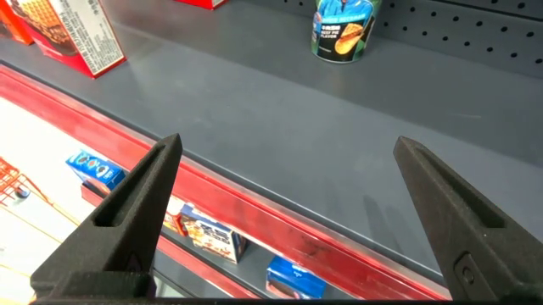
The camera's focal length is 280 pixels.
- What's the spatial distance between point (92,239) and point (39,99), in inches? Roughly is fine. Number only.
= 13
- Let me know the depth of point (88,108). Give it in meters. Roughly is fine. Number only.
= 0.29
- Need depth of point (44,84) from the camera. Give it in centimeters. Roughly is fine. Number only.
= 31
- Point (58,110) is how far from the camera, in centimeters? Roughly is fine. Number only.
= 30
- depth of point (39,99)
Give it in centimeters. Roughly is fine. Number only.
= 31
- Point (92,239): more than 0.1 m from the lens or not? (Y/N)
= N.
